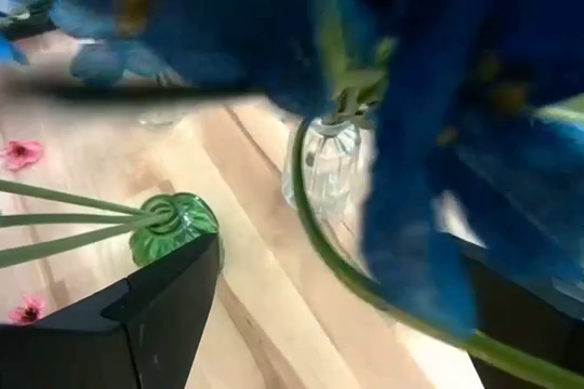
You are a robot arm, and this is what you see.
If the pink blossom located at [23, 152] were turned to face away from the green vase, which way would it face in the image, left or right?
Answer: left
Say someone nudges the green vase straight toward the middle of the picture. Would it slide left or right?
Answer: right
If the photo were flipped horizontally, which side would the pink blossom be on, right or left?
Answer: right
